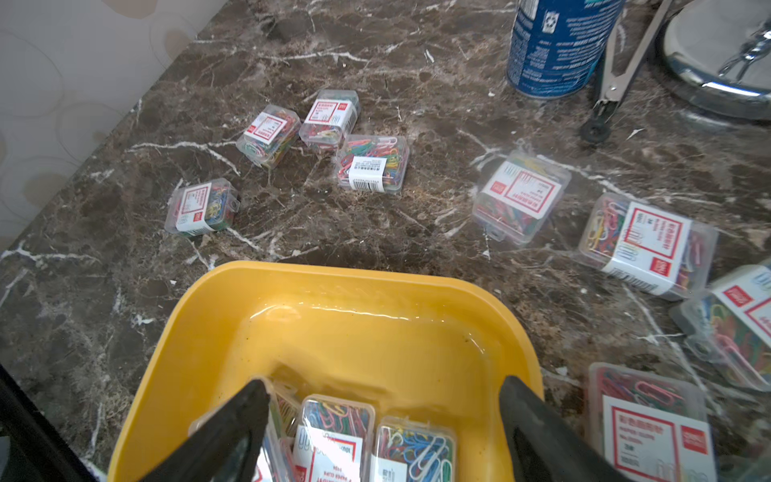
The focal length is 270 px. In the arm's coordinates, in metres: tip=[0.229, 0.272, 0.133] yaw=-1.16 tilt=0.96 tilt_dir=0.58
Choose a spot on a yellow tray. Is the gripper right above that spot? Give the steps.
Yellow tray: at (410, 344)
Spot straight below the gripper: (423, 391)
Error right in the image ≈ -0.008 m
Error up in the image ≈ 0.031 m
Image right, in the arm's axes = (cos(yaw), sin(yaw)) = (cos(-1.16), sin(-1.16)) = (0.399, -0.917)
Image up, in the arm's axes = (-sin(yaw), cos(yaw)) = (0.917, 0.399)
Move = error right × image right + error up × image up = -0.008 × (0.399, -0.917) + 0.031 × (0.917, 0.399) = (0.025, 0.020) m
Goal = tip + move = (0.229, 0.272) + (0.025, 0.020) = (0.254, 0.292) m
Distance to move = √(0.025² + 0.020²) = 0.032 m
Lined up (within 0.02 m)? 0.032 ≥ 0.02, so no
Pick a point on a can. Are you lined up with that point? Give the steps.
Can: at (560, 32)
Spot straight below the gripper: (423, 391)
Error right in the image ≈ 0.139 m
Error up in the image ≈ 0.252 m
Image right, in the arm's axes = (cos(yaw), sin(yaw)) = (cos(-1.16), sin(-1.16)) = (0.399, -0.917)
Image up, in the arm's axes = (-sin(yaw), cos(yaw)) = (0.917, 0.399)
Move = error right × image right + error up × image up = 0.139 × (0.399, -0.917) + 0.252 × (0.917, 0.399) = (0.287, -0.027) m
Goal = tip + move = (0.229, 0.272) + (0.287, -0.027) = (0.516, 0.245) m
Distance to move = √(0.287² + (-0.027)²) = 0.288 m
Lined up (within 0.02 m)? 0.288 ≥ 0.02, so no
